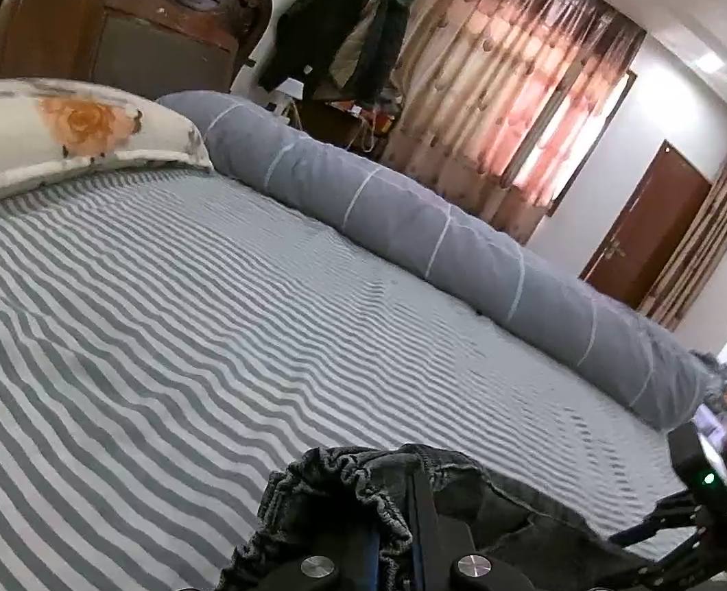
Taking depth into account, the spot at <418, 90> and the rolled grey duvet at <459, 251> are 2.69 m apart.
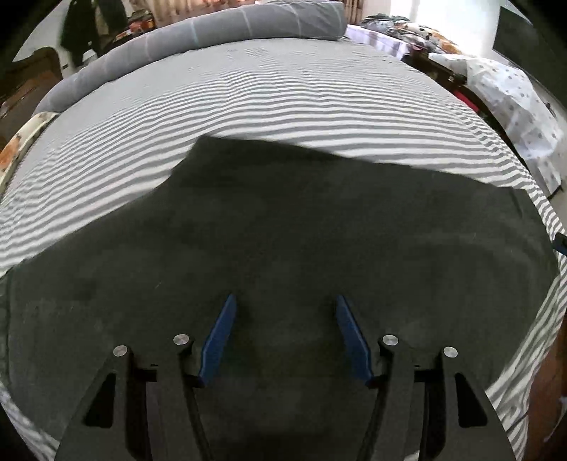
Taking depth into account, the flat dark grey pants at <283, 231> and the striped bedsheet at <283, 95> are 0.21 m apart.
